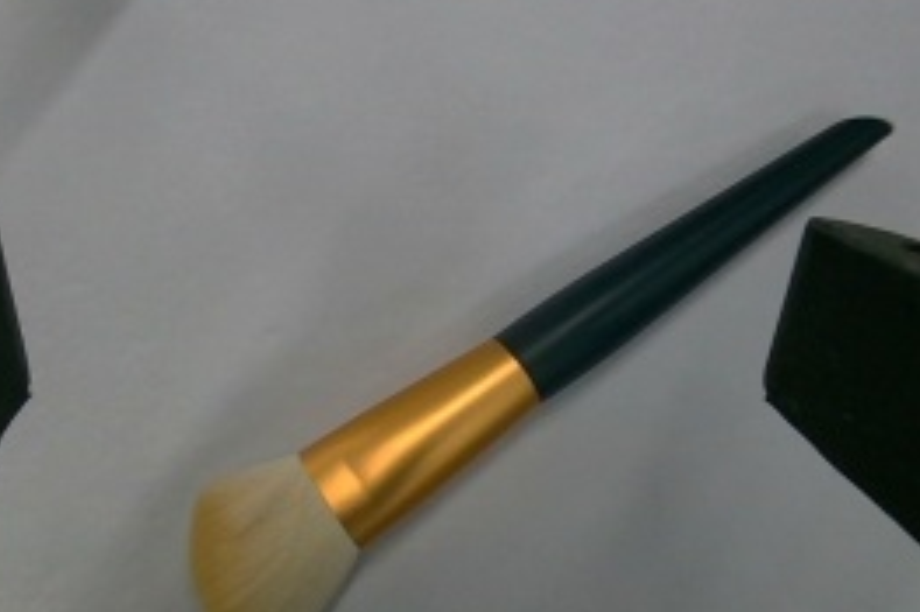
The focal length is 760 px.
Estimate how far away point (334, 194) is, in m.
0.170
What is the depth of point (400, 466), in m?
0.147
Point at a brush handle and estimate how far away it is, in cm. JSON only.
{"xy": [578, 326], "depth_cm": 15.4}
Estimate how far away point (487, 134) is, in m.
0.172
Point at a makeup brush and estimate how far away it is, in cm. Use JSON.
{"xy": [288, 515], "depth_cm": 14.3}
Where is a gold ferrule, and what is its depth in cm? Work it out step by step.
Location: (407, 442)
Endpoints: (330, 500), (524, 375)
Span in the image = √((524 - 330)² + (500 - 375)²) = 231 px
True span ≈ 4.5 cm
Distance = focal length · true span / span in the image = 760 · 4.5 / 231 = 14.8 cm
